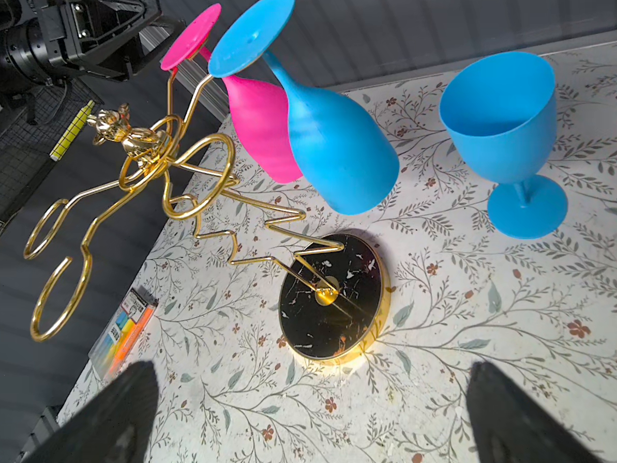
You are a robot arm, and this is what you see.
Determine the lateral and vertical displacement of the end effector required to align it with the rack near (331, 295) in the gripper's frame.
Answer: Go 2.8 centimetres to the right and 22.6 centimetres down.
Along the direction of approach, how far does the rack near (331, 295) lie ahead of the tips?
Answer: Roughly 26.9 centimetres.
